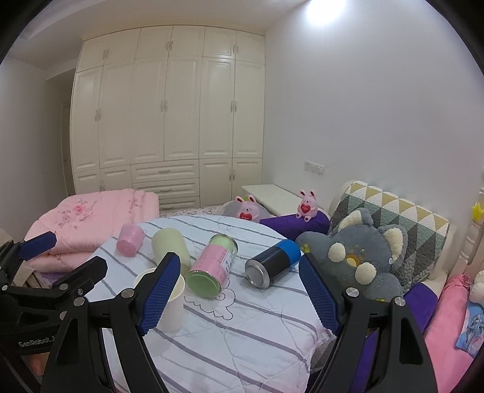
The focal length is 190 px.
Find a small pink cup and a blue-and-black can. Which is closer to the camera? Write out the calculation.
Small pink cup: at (132, 235), depth: about 40.0 cm
Blue-and-black can: at (278, 258), depth: about 33.8 cm
Compare the depths: 33.8 < 40.0
Answer: blue-and-black can
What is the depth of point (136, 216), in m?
1.094
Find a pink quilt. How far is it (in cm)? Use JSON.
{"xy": [83, 221], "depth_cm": 82.9}
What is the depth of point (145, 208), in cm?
127.0
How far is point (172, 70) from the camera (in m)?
1.566
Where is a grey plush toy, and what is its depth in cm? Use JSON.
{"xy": [363, 255], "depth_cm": 63.3}
